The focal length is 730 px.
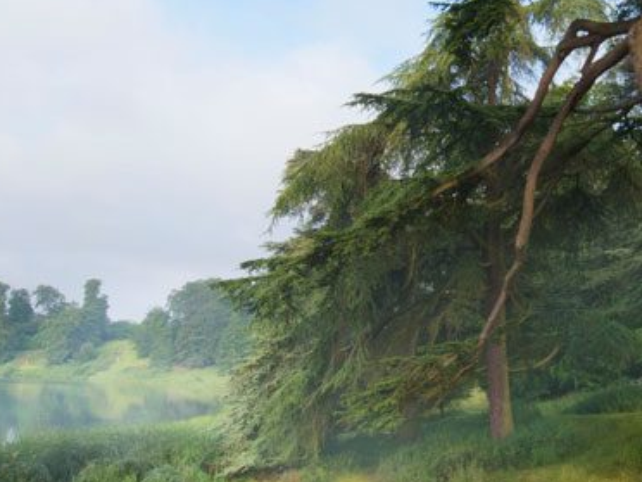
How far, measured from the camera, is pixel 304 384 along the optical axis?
1518 cm

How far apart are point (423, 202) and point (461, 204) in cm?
74

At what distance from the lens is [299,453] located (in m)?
15.7

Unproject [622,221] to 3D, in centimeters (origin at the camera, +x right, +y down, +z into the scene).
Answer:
(478, -27, 1093)

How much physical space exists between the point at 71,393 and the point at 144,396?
5325 millimetres

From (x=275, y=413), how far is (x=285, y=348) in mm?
1482

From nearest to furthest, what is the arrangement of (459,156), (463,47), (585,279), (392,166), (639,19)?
(639,19), (463,47), (459,156), (392,166), (585,279)

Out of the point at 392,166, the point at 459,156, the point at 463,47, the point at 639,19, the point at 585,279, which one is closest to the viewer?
the point at 639,19

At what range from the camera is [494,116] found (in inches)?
362

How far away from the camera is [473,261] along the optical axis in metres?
12.2

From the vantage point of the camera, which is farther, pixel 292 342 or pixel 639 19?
pixel 292 342

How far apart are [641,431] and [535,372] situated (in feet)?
27.0

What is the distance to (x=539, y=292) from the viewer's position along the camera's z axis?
13.0 m

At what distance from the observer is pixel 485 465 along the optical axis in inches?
410

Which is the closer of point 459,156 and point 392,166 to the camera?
point 459,156

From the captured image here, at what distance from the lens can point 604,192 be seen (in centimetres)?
995

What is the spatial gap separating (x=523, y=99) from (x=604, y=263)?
7586 millimetres

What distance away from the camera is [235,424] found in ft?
57.3

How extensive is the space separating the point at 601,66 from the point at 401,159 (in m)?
7.30

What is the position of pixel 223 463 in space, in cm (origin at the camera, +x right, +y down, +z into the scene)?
(-179, 463, 1706)

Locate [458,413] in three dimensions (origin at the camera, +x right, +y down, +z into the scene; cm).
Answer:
(319, 385, 1663)

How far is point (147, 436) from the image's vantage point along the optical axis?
21.5 m
